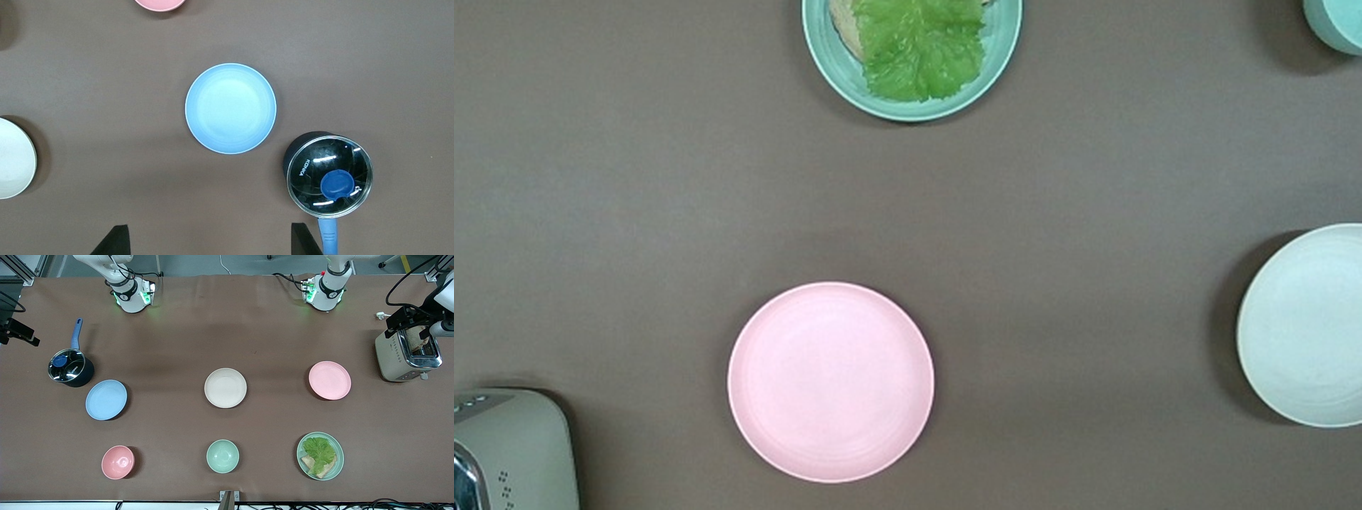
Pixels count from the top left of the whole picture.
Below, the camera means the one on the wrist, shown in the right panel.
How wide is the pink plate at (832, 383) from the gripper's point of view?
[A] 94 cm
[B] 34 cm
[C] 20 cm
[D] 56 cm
[C]
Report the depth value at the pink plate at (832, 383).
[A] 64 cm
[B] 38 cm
[A]
